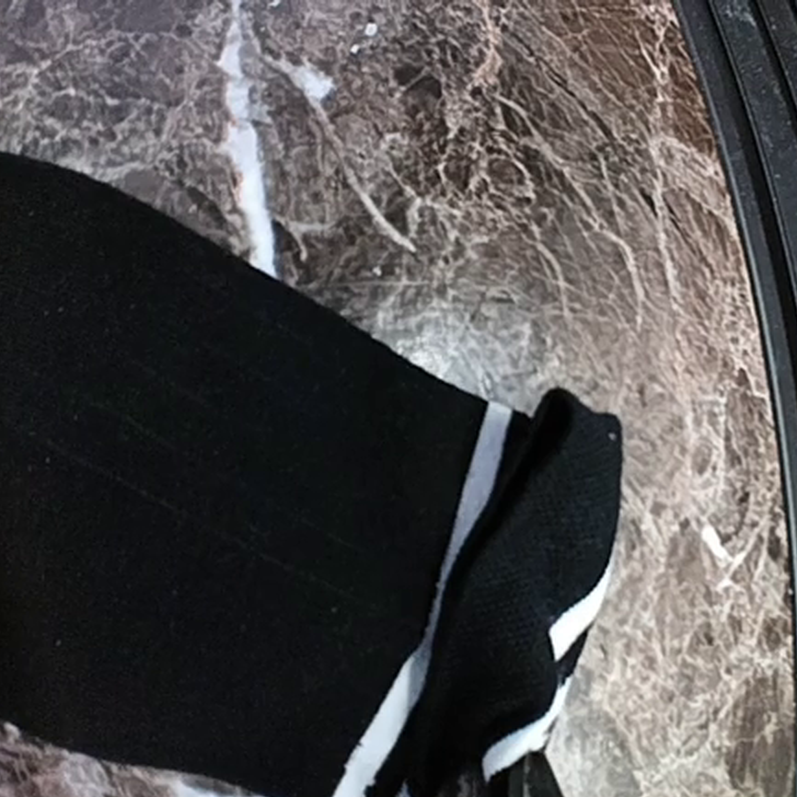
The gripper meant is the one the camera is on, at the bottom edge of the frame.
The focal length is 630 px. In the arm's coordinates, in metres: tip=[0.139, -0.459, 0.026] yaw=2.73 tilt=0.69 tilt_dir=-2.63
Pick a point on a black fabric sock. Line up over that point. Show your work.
Black fabric sock: pixel (229, 547)
Going straight down, the gripper lands at: (470, 751)
Error right in the image ≈ -0.039 m
Error up in the image ≈ 0.037 m
Image right, in the arm's axes = (cos(yaw), sin(yaw)) = (cos(2.73), sin(2.73)) = (-0.916, 0.400)
Image up, in the arm's axes = (-sin(yaw), cos(yaw)) = (-0.400, -0.916)
Move = error right × image right + error up × image up = -0.039 × (-0.916, 0.400) + 0.037 × (-0.400, -0.916) = (0.021, -0.049) m
Target = tip + move = (0.139, -0.459) + (0.021, -0.049) = (0.160, -0.508) m
Length of the move = √(0.021² + (-0.049)²) = 0.053 m
Lined up before the move (within 0.02 m)? 0.053 ≥ 0.02, so no
